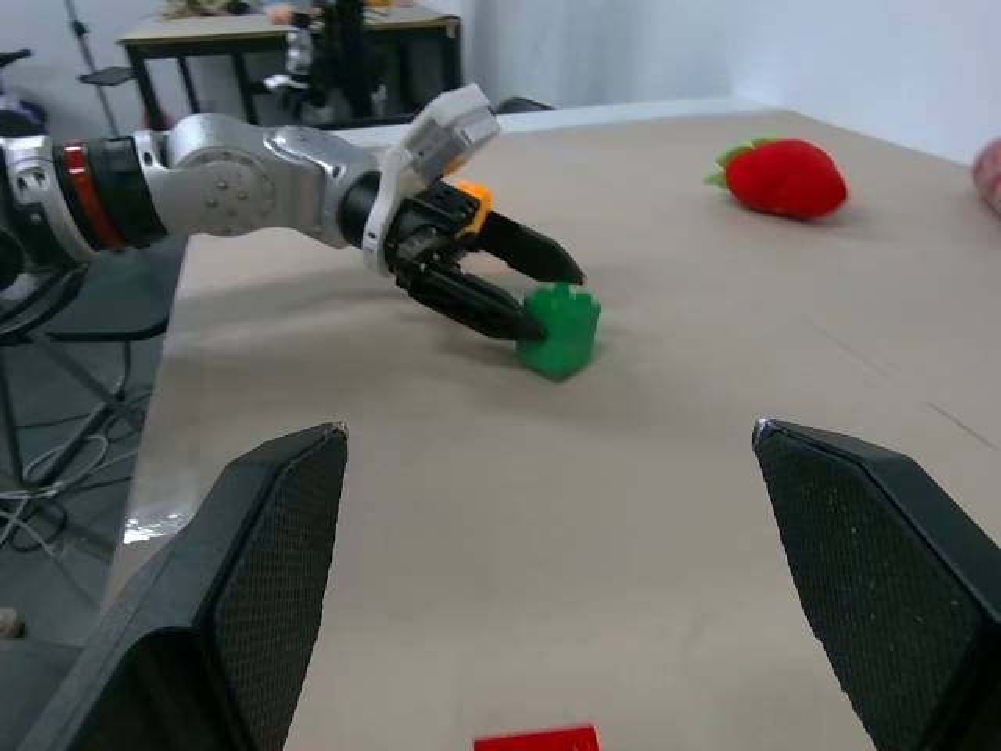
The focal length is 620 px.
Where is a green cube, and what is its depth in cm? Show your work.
Location: (568, 313)
Edges: (549, 378), (566, 284)
Size in the image = sqrt((566 - 549)^2 + (378 - 284)^2) = 96 px
Real size: about 5.2 cm
Distance = focal length * real size / size in the image = 620 * 5.2 / 96 = 33.6 cm
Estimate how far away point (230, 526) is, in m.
0.07
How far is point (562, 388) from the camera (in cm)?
32.3
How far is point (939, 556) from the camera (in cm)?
6.2
